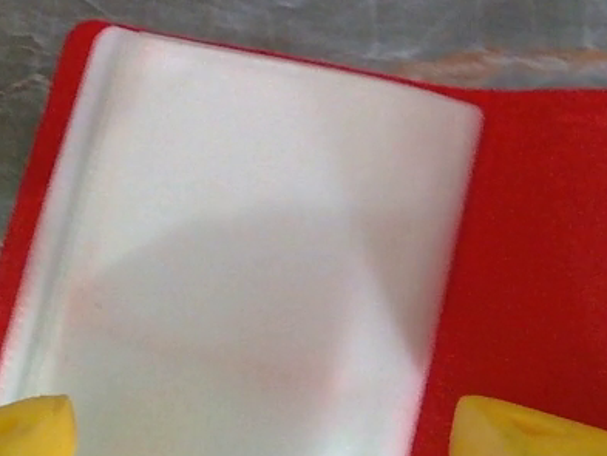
Could you check if the spot at [127, 116] is closer to the camera than 200mm?
Options: No | Yes
Yes

So how far away from us is the spot at [286, 319] in this picture?
Options: 101mm | 62mm | 38mm | 24mm
101mm

the spot at [196, 396] further than 70mm from cam
Options: No | Yes
Yes

